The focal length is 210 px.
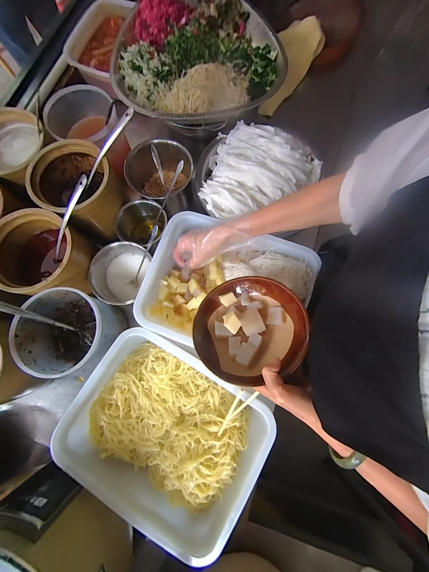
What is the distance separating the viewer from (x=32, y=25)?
1008mm

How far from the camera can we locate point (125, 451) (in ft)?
1.356

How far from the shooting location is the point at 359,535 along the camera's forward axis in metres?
0.626

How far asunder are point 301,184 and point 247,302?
1.010ft

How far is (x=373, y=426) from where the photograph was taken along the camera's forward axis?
0.180m

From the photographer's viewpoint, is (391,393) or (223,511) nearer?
(391,393)

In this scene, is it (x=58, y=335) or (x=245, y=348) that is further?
(x=58, y=335)

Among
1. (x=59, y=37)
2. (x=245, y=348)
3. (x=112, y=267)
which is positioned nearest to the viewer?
(x=245, y=348)

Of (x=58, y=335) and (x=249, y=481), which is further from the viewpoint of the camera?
(x=58, y=335)

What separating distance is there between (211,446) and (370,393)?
33.8 cm

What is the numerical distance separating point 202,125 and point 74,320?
53.9cm

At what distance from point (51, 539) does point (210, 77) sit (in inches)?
34.82

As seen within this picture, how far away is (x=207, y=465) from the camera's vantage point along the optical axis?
39.1 cm

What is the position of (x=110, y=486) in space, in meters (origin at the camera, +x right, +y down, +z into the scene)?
(-0.180, 0.349, 0.374)

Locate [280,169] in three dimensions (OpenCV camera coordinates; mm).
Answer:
(141, -250, 459)

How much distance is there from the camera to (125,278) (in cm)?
51.5

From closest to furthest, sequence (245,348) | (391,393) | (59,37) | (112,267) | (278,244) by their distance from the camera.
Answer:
1. (391,393)
2. (245,348)
3. (278,244)
4. (112,267)
5. (59,37)

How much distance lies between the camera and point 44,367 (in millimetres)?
393

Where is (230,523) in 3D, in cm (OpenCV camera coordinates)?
(2.6, 38.6, 34.9)

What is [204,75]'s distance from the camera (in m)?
0.459

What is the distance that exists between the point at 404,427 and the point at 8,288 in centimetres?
55.6

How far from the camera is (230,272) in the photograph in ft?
1.605

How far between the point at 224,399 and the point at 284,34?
1.048 metres
